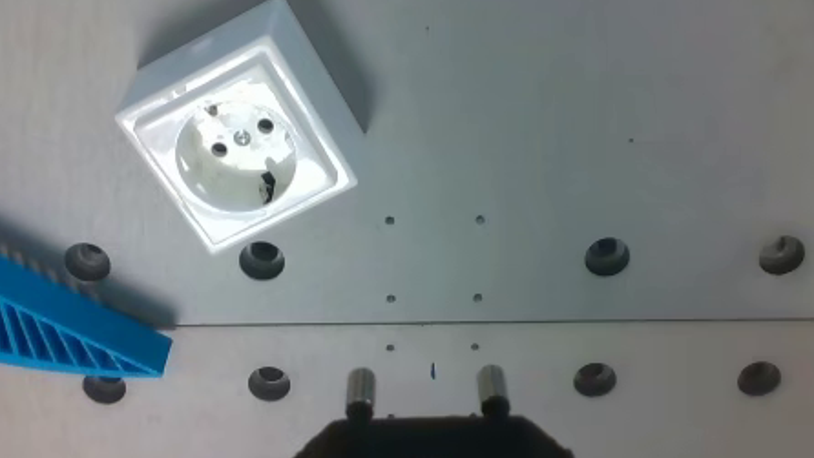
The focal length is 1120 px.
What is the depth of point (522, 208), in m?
0.44
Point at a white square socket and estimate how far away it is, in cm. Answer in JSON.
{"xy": [241, 121], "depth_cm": 38.5}
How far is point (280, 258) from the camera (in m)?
0.45
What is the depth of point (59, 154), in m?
0.43
